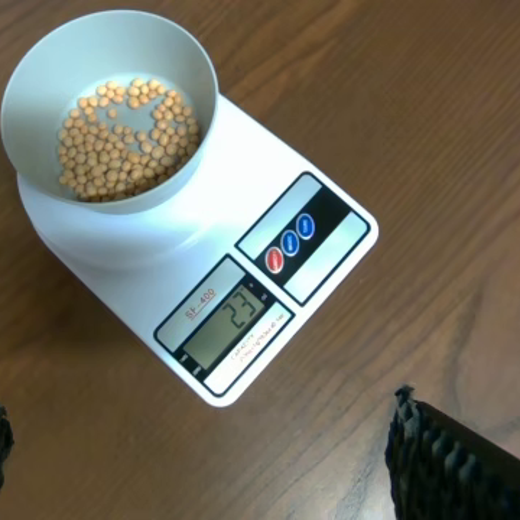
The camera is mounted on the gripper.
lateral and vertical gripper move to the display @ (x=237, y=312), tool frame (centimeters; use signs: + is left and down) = (-2, 8)
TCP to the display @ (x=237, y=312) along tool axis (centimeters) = 17
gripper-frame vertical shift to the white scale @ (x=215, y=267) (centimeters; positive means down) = 6
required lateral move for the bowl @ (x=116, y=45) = left
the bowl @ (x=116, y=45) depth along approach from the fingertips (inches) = 9
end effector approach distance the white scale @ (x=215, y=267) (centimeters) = 18
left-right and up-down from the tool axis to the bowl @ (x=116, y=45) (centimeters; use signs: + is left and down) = (5, -6)
